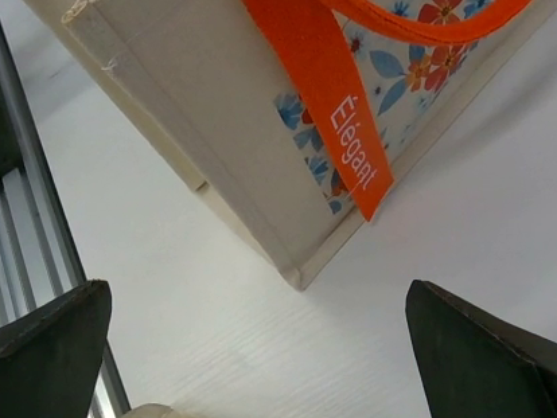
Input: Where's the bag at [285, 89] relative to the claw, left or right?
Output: right
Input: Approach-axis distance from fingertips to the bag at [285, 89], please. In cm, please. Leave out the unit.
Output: 14.8
